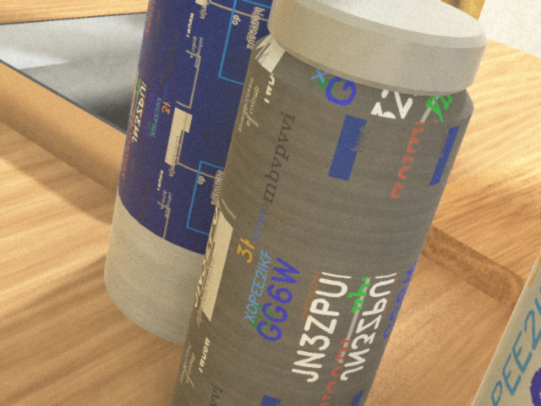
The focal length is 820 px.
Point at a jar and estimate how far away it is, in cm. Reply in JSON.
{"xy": [327, 199], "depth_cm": 20.2}
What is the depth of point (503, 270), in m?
0.382
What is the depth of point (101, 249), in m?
0.348
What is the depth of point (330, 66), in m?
0.192
